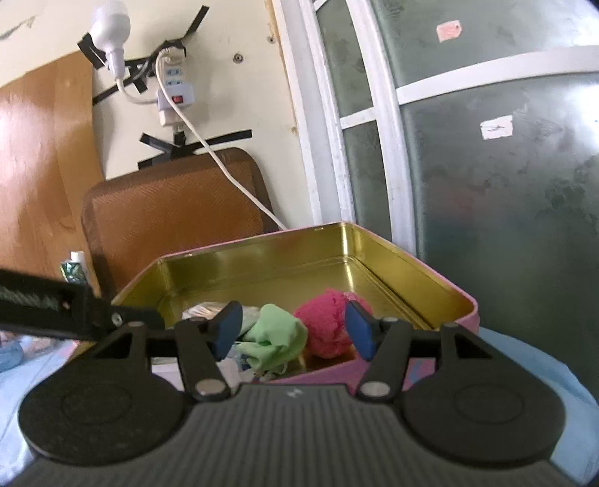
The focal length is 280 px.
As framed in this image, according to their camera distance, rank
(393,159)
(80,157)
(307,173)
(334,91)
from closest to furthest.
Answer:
(393,159)
(80,157)
(334,91)
(307,173)

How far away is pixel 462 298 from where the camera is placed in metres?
0.159

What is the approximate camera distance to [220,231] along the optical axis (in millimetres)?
497

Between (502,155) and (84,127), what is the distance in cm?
62.0

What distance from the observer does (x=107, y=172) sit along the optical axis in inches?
16.84

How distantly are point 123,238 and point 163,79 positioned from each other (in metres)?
0.294

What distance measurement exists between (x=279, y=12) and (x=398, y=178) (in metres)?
0.464

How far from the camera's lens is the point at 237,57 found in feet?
1.585

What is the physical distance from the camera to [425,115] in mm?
279

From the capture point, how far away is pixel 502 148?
0.200 meters

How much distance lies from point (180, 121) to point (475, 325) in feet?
1.682

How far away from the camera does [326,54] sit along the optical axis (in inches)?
18.33

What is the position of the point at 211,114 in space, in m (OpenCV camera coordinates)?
(-0.158, -0.244, 0.485)

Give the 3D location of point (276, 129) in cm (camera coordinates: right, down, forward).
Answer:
(-3.5, -22.9, 54.3)

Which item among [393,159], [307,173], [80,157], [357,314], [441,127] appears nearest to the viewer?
[357,314]

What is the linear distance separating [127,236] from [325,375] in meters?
0.448

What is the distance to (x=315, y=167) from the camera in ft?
1.789

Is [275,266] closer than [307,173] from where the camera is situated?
Yes

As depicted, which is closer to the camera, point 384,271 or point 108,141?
point 384,271

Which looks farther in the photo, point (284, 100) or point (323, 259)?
point (284, 100)

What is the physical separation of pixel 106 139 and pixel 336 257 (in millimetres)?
471

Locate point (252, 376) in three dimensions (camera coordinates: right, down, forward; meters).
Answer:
(-0.031, 0.100, 0.188)

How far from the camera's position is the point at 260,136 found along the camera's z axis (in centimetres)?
53.2
